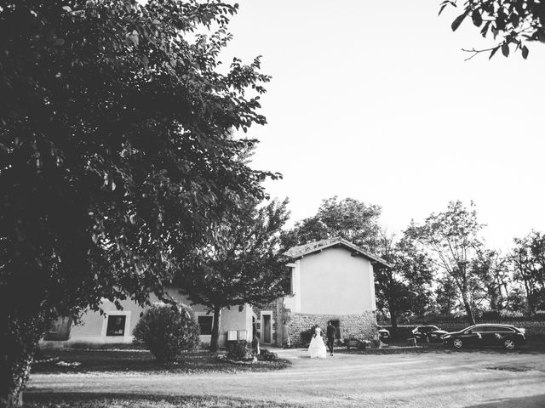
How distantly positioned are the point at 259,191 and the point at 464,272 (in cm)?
3139

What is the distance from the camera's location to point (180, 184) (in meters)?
5.31

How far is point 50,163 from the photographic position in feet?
13.4

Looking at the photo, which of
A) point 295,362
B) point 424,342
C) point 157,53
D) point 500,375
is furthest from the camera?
point 424,342

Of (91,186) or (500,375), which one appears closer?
(91,186)

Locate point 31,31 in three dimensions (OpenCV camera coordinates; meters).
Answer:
(-2.51, -1.80, 3.51)

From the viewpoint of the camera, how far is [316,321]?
24.5m

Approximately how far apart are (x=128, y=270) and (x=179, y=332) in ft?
27.3

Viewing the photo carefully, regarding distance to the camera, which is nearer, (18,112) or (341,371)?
(18,112)

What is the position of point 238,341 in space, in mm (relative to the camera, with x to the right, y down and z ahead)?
(-1555, 6200, 15125)

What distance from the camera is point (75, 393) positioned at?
7.64m

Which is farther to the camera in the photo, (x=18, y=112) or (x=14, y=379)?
(x=14, y=379)

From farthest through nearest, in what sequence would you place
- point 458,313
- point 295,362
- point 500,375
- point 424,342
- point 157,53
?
point 458,313
point 424,342
point 295,362
point 500,375
point 157,53

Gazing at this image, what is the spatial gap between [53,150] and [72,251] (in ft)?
5.32

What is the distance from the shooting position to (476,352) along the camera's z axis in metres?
18.9

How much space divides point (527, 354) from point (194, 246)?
1972 centimetres

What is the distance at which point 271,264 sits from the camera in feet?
52.0

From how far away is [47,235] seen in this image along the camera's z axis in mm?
4230

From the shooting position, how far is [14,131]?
376 cm

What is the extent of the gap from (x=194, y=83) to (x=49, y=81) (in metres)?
1.89

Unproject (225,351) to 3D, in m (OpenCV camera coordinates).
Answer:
(-2.70, 8.44, 19.16)

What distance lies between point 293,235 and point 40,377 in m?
10.7

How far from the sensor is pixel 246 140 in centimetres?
636
